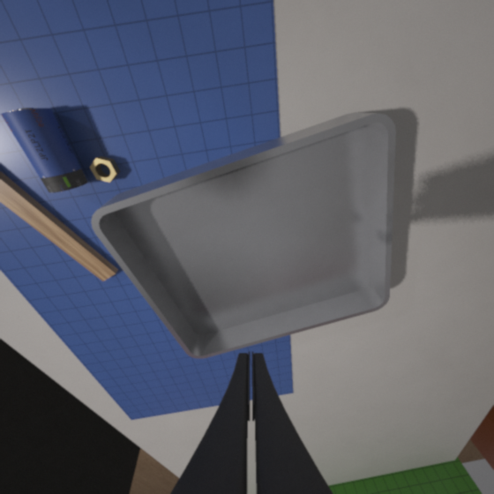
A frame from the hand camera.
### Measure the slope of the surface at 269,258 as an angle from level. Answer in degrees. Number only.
0

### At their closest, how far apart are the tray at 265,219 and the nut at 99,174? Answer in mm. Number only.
11

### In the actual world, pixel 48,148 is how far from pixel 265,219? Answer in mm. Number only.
163

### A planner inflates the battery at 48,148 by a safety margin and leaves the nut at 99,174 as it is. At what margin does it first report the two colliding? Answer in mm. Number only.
6

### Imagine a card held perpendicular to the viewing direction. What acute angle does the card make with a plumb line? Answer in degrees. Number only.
59

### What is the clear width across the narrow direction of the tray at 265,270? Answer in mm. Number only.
181

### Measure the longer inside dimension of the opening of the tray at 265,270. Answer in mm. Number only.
215

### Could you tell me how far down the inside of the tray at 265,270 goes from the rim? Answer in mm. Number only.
28

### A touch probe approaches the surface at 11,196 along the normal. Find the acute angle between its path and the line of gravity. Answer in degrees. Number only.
0

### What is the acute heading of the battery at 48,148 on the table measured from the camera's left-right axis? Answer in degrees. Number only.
82

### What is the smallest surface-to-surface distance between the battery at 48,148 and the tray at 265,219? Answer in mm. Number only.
18

